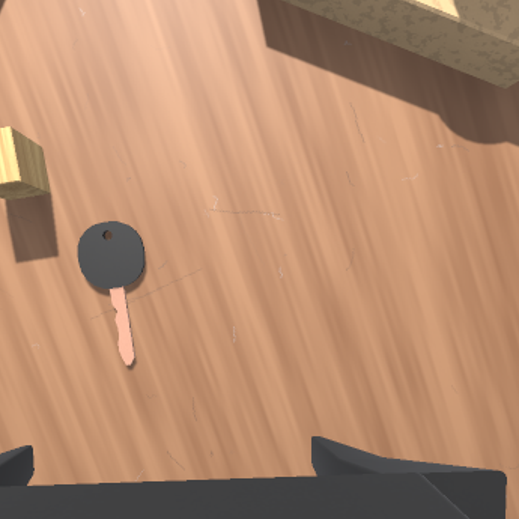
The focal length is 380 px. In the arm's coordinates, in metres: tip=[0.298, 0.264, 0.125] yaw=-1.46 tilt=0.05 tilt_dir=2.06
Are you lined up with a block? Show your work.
Block: at (5, 164)
Where the gripper would land: (183, 408)
Offset right in the image ≈ -0.057 m
Offset up in the image ≈ 0.099 m
Image right, in the arm's axes = (cos(yaw), sin(yaw)) = (cos(-1.46), sin(-1.46)) = (0.111, -0.994)
Image up, in the arm's axes = (-sin(yaw), cos(yaw)) = (0.994, 0.111)
Move = offset right × image right + offset up × image up = -0.057 × (0.111, -0.994) + 0.099 × (0.994, 0.111) = (0.092, 0.068) m
Goal = tip + move = (0.298, 0.264) + (0.092, 0.068) = (0.390, 0.332) m
Length of the move = √(0.092² + 0.068²) = 0.114 m
Lined up (within 0.02 m)? 0.114 ≥ 0.02, so no
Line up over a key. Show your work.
Key: at (113, 271)
Where the gripper would land: (183, 408)
Offset right in the image ≈ -0.027 m
Offset up in the image ≈ 0.060 m
Image right, in the arm's axes = (cos(yaw), sin(yaw)) = (cos(-1.46), sin(-1.46)) = (0.111, -0.994)
Image up, in the arm's axes = (-sin(yaw), cos(yaw)) = (0.994, 0.111)
Move = offset right × image right + offset up × image up = -0.027 × (0.111, -0.994) + 0.060 × (0.994, 0.111) = (0.057, 0.033) m
Goal = tip + move = (0.298, 0.264) + (0.057, 0.033) = (0.355, 0.297) m
Length of the move = √(0.057² + 0.033²) = 0.066 m
Lined up before moving (within 0.02 m)? 0.066 ≥ 0.02, so no
